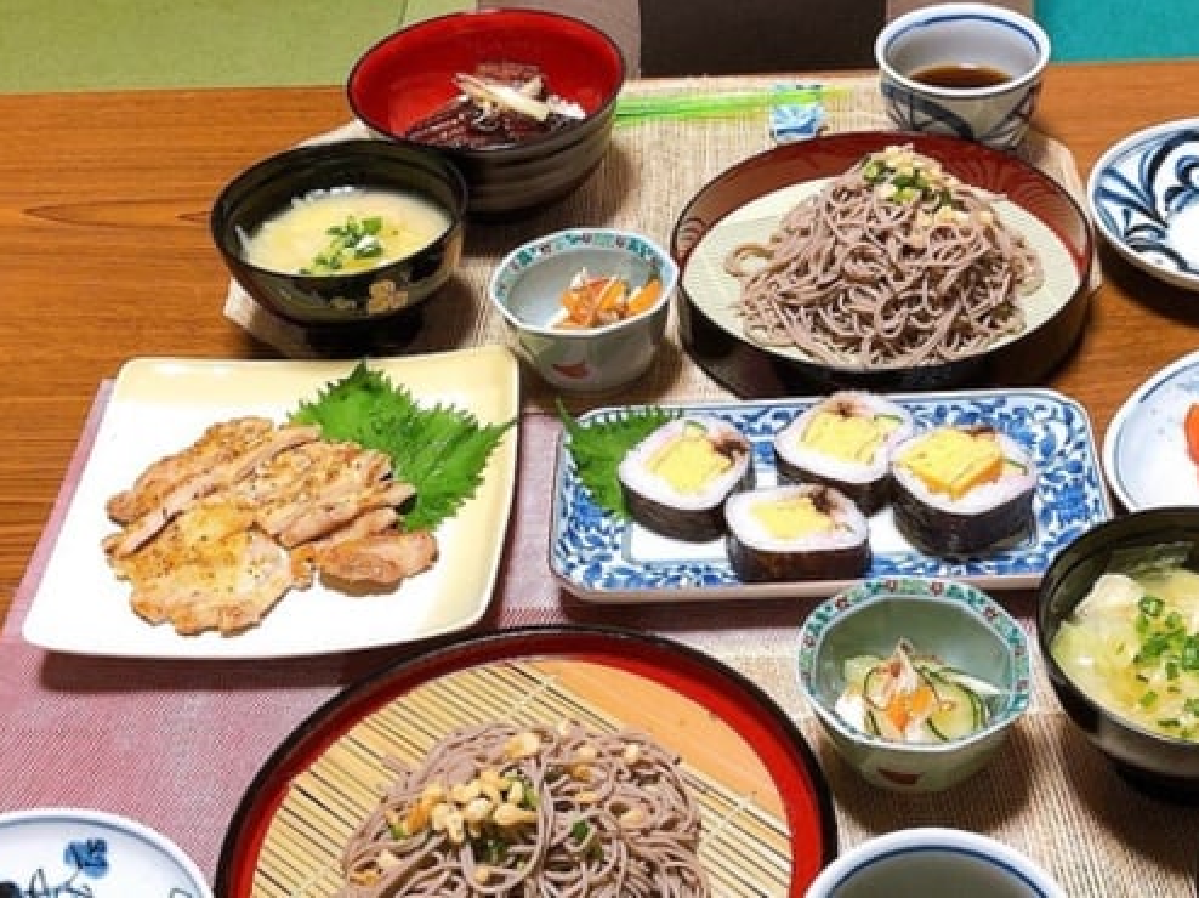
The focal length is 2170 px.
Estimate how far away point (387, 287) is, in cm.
99.1
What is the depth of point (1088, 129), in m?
1.152
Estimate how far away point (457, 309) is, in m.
1.065
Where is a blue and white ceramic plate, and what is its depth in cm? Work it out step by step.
Position in the image: (709, 573)
Endpoints: (549, 549), (1098, 467)
Span in pixels = √((1098 − 549)² + (549 − 467)²) = 555 px
Actual span ≈ 23.5 cm
Distance = focal length × actual span / span in pixels = 2170 × 23.5 / 555 = 91.9 cm
